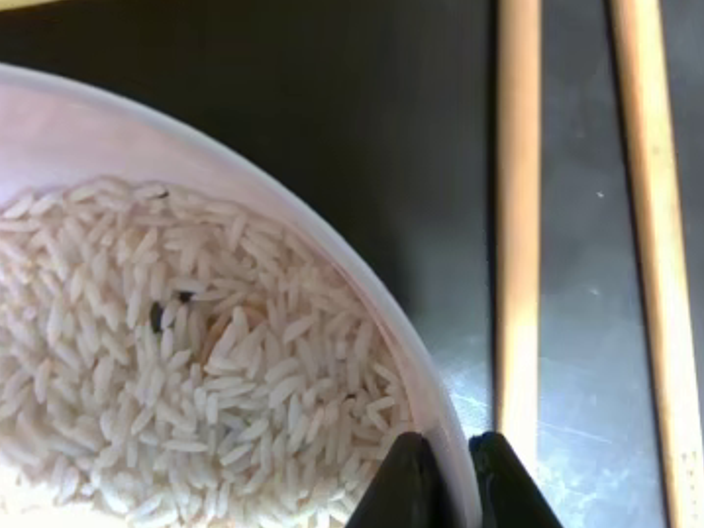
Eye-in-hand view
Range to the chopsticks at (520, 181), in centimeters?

10.6 centimeters

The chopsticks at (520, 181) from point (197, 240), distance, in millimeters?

54 millimeters

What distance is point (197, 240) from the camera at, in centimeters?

10.5 centimeters

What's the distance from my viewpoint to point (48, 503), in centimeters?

11.3 centimeters

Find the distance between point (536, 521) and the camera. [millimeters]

66 millimeters

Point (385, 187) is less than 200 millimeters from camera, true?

Yes

